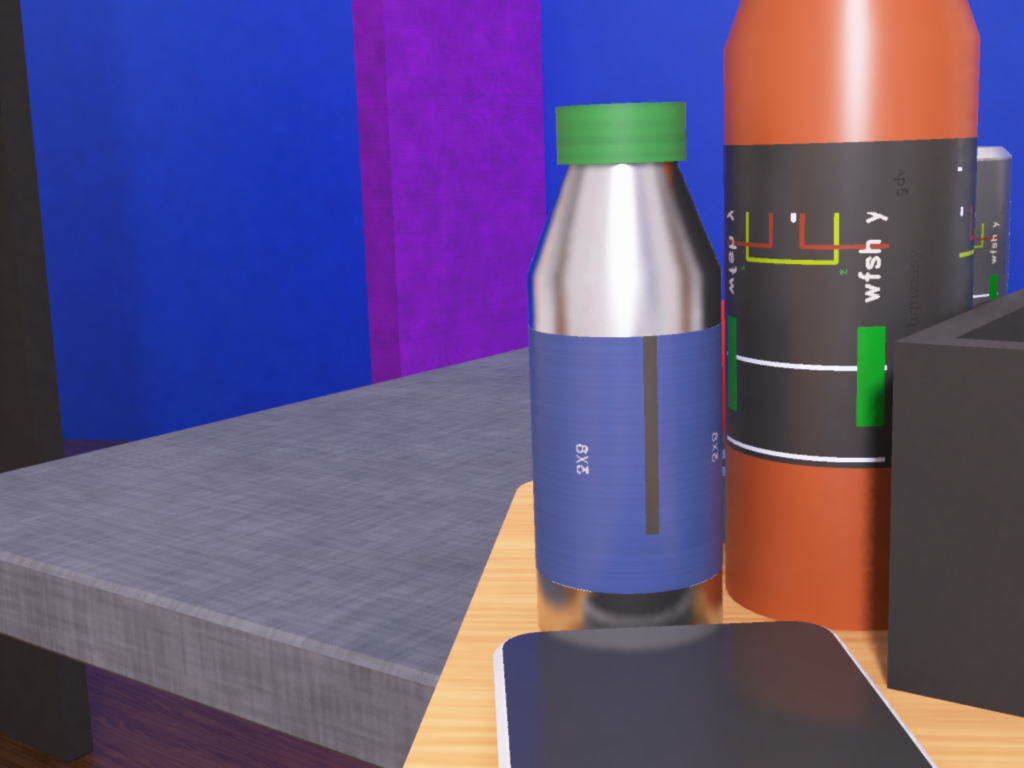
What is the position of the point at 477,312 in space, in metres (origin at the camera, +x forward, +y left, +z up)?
(2.792, 0.073, 0.152)

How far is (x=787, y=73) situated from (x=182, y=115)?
10.522 feet

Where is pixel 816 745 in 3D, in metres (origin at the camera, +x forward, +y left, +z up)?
(0.238, -0.055, -0.066)

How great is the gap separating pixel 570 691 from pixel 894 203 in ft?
0.427

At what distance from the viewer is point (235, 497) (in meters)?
0.459

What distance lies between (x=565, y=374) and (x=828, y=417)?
2.48 inches

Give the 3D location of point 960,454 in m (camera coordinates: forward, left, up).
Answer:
(0.263, -0.090, -0.014)

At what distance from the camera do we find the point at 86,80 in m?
3.346

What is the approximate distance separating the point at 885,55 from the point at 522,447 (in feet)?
0.860

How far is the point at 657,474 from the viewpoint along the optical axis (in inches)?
11.63

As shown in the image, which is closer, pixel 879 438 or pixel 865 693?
pixel 865 693

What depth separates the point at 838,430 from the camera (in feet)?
1.001

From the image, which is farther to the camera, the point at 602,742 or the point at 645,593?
the point at 645,593

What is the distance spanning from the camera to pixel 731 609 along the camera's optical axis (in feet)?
1.084

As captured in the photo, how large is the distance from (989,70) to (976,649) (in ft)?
9.673

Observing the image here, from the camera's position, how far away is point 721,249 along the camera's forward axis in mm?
3128

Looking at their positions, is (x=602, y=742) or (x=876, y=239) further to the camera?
(x=876, y=239)

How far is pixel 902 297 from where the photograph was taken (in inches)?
11.77

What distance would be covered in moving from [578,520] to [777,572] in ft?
0.180

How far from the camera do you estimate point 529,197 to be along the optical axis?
290.4 cm

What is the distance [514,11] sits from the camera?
9.206 ft
